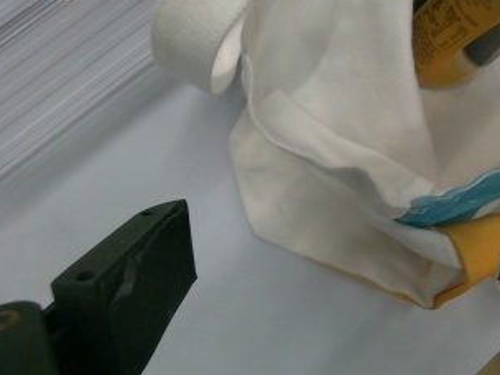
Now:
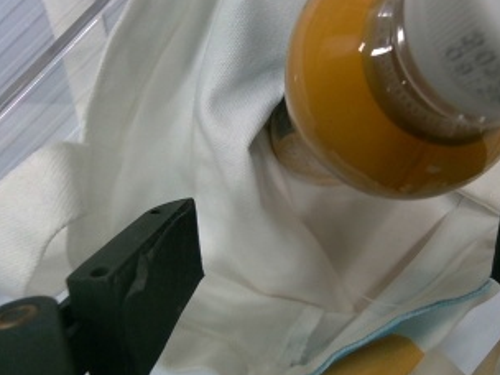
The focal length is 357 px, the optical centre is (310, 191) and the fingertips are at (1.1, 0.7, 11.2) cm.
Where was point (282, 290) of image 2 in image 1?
[401, 151]
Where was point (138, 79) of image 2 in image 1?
out of view
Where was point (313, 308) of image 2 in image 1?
[424, 180]
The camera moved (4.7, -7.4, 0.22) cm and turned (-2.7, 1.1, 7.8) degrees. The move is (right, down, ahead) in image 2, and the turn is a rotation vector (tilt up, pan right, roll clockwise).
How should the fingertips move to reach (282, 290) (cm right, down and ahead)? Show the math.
In image 1: (401, 151)
Lens distortion: small
With the camera's turn undone = (401, 151) rotated by (2.7, -1.1, -7.8) degrees = (387, 123)
Shift in y = 123 - 290 = -167 px
Pixels from centre = 123 - 191 = -68 px
Depth = (focal length · move down - pixels from centre · move ahead) / shift = (357 · (-7.4) - (-68) · 0.22) / (-167) = (-2641.8 - (-14.96)) / (-167) = -2626.84 / (-167) = 15.7 cm
Right of the camera = (x - centre x) · depth / focal length = (282 - 310) · 15.7 / 357 = -1.2 cm
Down from the camera = (y - centre y) · depth / focal length = (290 - 191) · 15.7 / 357 = 4.4 cm
Offset = (right, down, depth) - fingertips = (-1.2, 4.4, 15.7) - (1.1, 0.7, 11.2) = (-2.3, 3.7, 4.5) cm
Is that point where the fingertips would close? no
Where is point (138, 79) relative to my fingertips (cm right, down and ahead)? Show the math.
In image 1: out of view, so can't triangulate
Estimated depth ≈ 13.6 cm
Right of the camera = (x - centre x) · depth / focal length = (138 - 310) · 13.6 / 357 = -6.6 cm
Down from the camera = (y - centre y) · depth / focal length = (79 - 191) · 13.6 / 357 = -4.3 cm
Offset = (right, down, depth) - fingertips = (-6.6, -4.3, 13.6) - (1.1, 0.7, 11.2) = (-7.7, -5.0, 2.4) cm
Is that point where the fingertips would close? no
